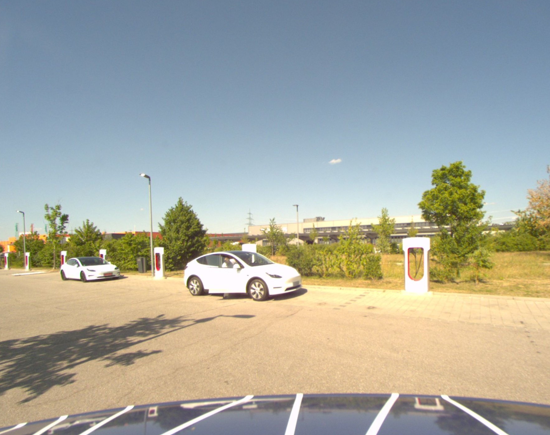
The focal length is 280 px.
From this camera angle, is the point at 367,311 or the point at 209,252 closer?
the point at 367,311

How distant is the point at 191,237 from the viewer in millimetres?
24048

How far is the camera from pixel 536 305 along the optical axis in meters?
6.57

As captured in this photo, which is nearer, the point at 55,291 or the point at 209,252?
the point at 55,291

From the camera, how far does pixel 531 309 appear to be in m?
6.39

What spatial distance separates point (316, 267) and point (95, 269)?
1316 centimetres

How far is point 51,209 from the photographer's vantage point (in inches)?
1087

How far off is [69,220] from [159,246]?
41.3 feet

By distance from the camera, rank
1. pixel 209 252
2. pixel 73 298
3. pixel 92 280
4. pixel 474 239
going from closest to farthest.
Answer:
1. pixel 73 298
2. pixel 474 239
3. pixel 92 280
4. pixel 209 252

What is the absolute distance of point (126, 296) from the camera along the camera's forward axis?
459 inches

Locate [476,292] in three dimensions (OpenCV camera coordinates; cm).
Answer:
(689, 251, 876)

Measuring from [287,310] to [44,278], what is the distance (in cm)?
2167

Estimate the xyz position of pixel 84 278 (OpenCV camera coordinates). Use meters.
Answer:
(-10.63, 3.54, 16.69)

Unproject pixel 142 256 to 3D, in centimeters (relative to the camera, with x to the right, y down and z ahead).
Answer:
(-1020, 315, 2286)

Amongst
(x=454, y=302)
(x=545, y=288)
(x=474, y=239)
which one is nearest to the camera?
(x=454, y=302)

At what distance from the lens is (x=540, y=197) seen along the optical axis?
60.6 feet

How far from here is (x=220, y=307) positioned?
28.3 ft

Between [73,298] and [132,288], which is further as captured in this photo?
[132,288]

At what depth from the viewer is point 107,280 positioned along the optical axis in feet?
60.6

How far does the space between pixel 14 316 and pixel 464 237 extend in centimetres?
1707

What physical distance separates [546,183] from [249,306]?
2259cm

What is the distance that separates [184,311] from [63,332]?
269cm

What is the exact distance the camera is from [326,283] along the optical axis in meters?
11.9
